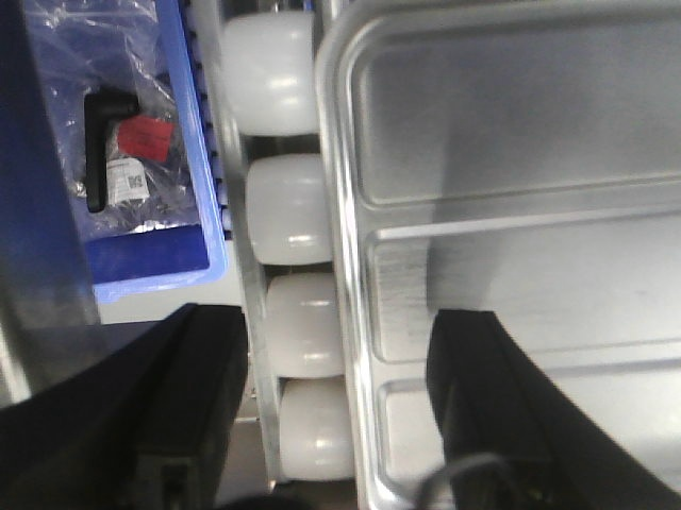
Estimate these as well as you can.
How much further away from here is the surface at (x=296, y=398) than the surface at (x=567, y=281)? -> 1.1 in
The surface at (x=631, y=86) — depth? -> 4.3 in
Compute the depth of the surface at (x=251, y=156) in camera coordinates. -> 5.4 in
From the camera's viewpoint, is the surface at (x=349, y=481) closer in than the surface at (x=145, y=421)? Yes or no? -> no
what depth is the surface at (x=291, y=311) at -> 5.6 in
how far is it the surface at (x=291, y=311) to the surface at (x=296, y=398) -> 1.2 in
